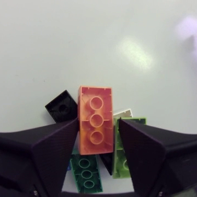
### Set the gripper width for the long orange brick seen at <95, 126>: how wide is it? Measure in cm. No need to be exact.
4 centimetres

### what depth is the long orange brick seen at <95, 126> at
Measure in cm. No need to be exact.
13 centimetres

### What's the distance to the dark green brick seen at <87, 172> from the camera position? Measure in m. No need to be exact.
0.13 metres

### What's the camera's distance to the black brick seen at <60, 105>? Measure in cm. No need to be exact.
13 centimetres

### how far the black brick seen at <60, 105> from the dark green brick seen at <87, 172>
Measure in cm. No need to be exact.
9 centimetres

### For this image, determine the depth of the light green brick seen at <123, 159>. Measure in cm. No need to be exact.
11 centimetres

